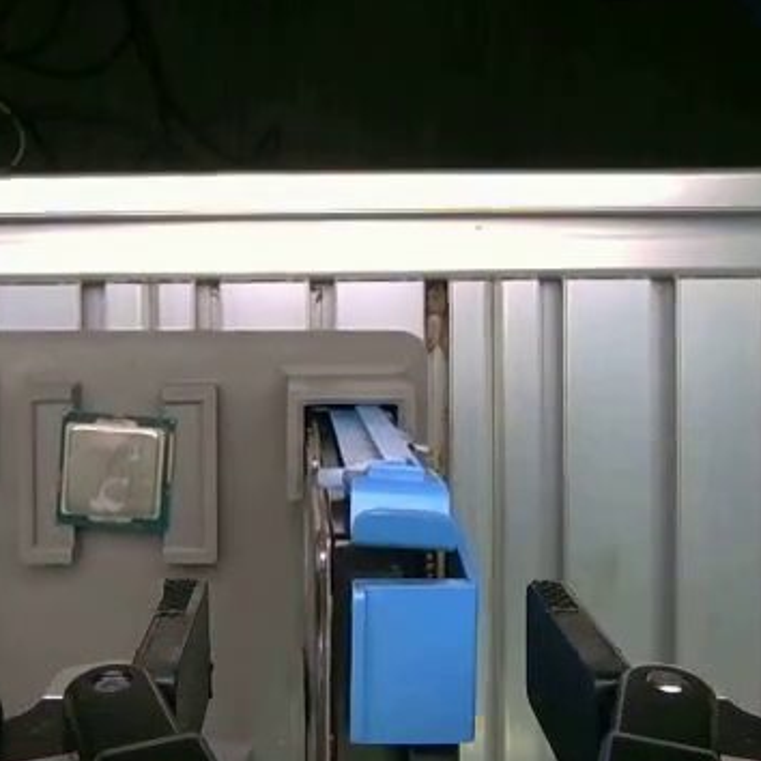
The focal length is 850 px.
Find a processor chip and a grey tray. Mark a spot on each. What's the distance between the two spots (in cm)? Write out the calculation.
Processor chip: at (110, 469), depth ~ 27.6 cm
Grey tray: at (246, 377), depth ~ 28.9 cm
Gap in the image plane ~ 5.2 cm
Depth gap = 28.9 - 27.6 = 1.3 cm
Total distance = sqrt(gap in the image plane**2 + depth gap**2) = sqrt(5.2**2 + 1.3**2) = 5.4 cm
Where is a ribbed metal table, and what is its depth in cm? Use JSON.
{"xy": [708, 420], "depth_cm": 29.8}
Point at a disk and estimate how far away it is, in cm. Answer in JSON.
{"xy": [390, 581], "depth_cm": 14.0}
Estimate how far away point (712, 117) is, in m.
1.124
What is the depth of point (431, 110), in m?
1.120
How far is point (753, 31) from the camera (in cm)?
112.3
